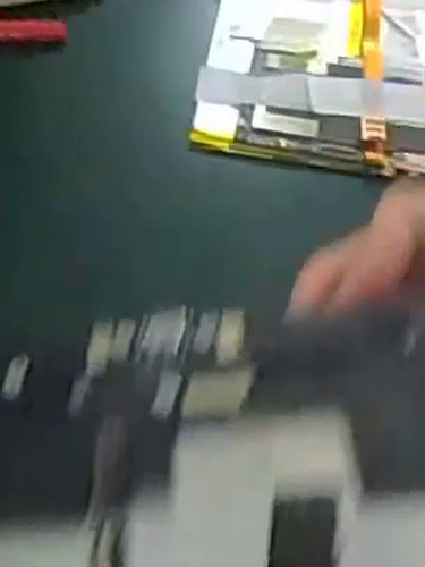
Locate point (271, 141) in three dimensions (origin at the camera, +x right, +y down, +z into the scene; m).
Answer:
(0.024, -0.057, 0.355)

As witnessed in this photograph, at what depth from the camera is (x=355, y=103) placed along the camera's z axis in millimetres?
361

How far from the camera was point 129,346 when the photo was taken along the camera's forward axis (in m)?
0.21

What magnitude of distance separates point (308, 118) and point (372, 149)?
0.03 m

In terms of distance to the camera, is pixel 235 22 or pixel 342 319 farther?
pixel 235 22

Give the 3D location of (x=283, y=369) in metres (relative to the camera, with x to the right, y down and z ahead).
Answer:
(0.016, 0.019, 0.207)

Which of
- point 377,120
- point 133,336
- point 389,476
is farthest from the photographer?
point 377,120

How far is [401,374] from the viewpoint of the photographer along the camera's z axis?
0.20m

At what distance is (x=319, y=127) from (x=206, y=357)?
0.17 meters

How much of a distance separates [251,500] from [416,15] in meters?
0.27

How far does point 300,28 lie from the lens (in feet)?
1.27

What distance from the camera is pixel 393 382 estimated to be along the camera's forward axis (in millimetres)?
203

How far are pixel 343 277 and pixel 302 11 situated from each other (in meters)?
0.20

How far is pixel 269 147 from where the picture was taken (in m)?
0.35

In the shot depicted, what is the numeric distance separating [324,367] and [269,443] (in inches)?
0.84

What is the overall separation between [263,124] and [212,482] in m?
0.19

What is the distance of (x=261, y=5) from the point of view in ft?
1.28

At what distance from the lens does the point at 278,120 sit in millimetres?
357

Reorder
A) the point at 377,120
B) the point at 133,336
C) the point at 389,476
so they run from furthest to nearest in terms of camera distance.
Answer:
the point at 377,120 > the point at 133,336 > the point at 389,476

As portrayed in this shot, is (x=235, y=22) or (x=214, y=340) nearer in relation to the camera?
(x=214, y=340)

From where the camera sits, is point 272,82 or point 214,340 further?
point 272,82

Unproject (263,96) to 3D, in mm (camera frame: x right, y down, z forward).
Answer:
(21, -77, 365)

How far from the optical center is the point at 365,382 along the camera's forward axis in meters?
0.20
